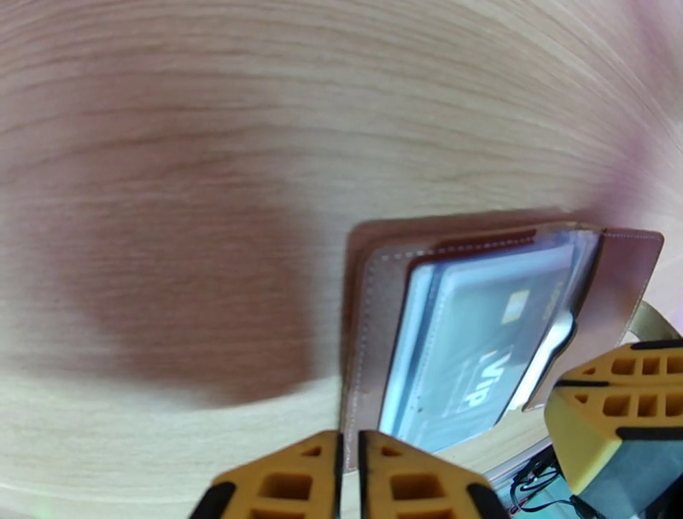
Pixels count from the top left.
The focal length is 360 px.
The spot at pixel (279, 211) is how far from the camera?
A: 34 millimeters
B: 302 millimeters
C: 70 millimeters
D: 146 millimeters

C

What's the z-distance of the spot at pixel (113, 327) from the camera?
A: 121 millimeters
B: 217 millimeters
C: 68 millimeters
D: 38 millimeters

C

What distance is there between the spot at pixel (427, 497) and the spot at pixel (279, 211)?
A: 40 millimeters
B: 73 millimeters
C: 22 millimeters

B

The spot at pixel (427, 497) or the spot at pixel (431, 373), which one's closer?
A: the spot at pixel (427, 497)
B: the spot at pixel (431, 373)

A

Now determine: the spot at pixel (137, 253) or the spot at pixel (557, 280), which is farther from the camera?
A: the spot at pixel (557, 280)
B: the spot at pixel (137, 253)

A

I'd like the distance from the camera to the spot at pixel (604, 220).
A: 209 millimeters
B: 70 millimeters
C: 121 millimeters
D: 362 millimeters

C

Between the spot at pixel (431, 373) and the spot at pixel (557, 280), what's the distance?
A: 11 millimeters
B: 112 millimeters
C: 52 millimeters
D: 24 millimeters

C

